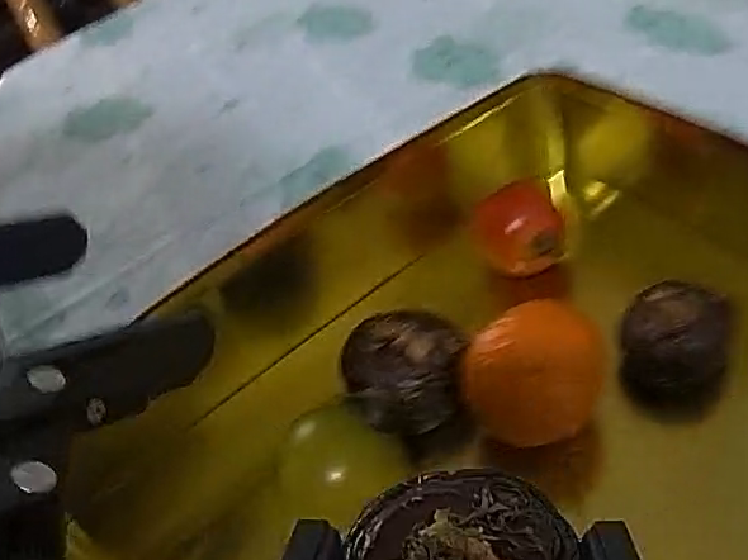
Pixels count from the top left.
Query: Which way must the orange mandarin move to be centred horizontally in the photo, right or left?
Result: left
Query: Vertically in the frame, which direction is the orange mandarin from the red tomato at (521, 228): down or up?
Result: down
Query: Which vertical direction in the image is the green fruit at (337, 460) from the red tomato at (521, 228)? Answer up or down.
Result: down
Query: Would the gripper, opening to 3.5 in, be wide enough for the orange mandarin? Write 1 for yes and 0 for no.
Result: 1
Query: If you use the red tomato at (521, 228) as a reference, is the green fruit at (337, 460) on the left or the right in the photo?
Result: left
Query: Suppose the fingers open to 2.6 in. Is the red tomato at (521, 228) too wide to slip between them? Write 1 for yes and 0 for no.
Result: 0
